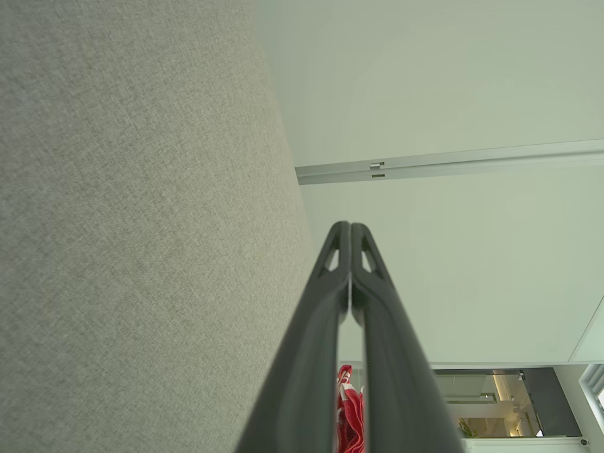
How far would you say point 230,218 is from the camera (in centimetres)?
25.8

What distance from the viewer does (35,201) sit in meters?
0.128

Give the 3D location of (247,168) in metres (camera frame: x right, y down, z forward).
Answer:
(-0.049, -0.053, 0.287)

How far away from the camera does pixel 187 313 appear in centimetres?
20.9

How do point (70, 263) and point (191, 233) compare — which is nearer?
point (70, 263)

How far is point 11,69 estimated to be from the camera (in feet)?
0.386

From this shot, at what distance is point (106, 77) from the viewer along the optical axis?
0.507 ft

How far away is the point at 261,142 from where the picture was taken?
0.317 metres

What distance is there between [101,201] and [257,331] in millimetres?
188

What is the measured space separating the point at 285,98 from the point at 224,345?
59.1 cm

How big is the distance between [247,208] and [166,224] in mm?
99

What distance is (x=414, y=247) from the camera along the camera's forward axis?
86.3 cm

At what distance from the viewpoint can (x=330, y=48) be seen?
2.019 feet

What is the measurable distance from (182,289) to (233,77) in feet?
0.602

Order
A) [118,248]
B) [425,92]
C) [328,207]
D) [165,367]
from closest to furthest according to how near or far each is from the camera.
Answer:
1. [118,248]
2. [165,367]
3. [425,92]
4. [328,207]

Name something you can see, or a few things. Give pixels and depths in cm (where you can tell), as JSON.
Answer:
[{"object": "garment", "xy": [348, 408]}, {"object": "bench", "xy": [90, 220], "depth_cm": 14.9}]

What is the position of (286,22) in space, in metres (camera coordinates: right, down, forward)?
(-0.031, -0.413, 0.604)

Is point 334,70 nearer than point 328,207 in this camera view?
Yes
